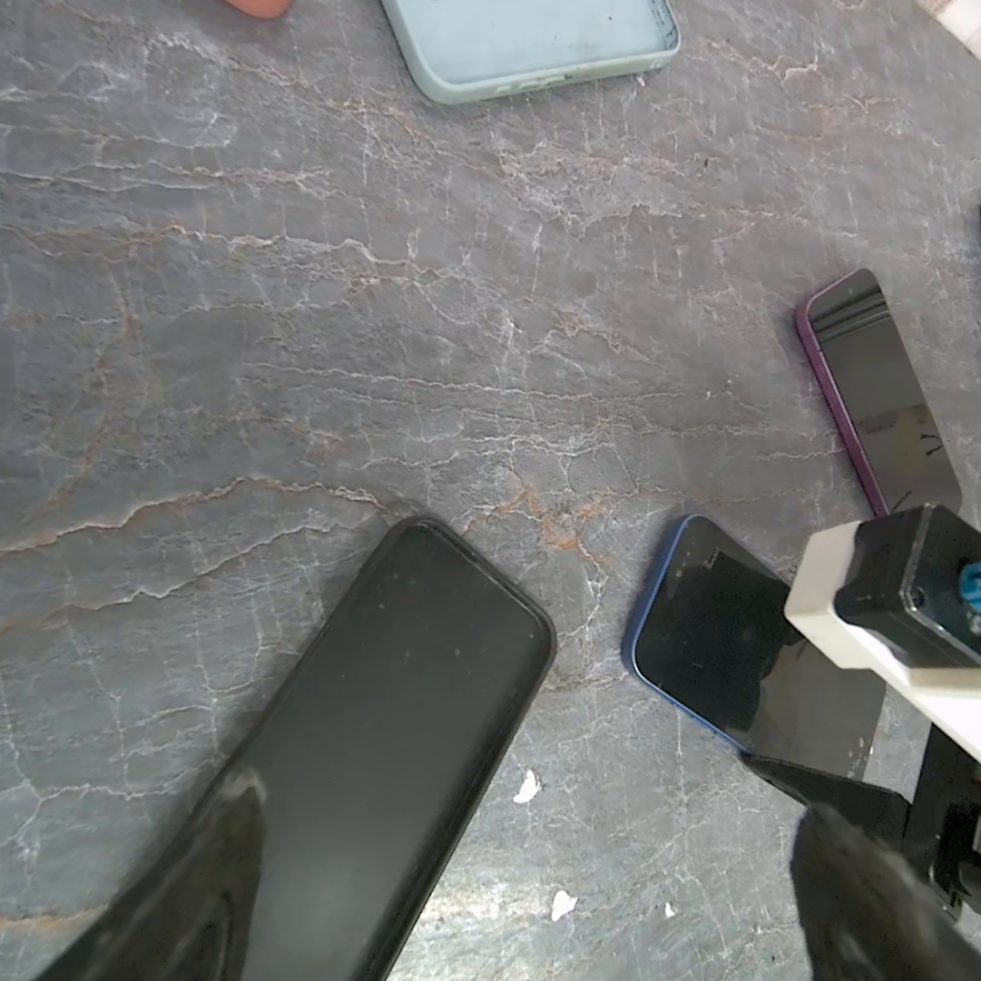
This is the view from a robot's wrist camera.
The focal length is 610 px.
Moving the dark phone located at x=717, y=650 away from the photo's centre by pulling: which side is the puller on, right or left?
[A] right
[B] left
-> [A] right
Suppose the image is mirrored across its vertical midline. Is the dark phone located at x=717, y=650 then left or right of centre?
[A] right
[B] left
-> [B] left
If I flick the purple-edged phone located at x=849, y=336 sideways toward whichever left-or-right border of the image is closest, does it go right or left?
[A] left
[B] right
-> [B] right
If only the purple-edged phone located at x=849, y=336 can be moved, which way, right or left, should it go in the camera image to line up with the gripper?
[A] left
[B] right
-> [A] left
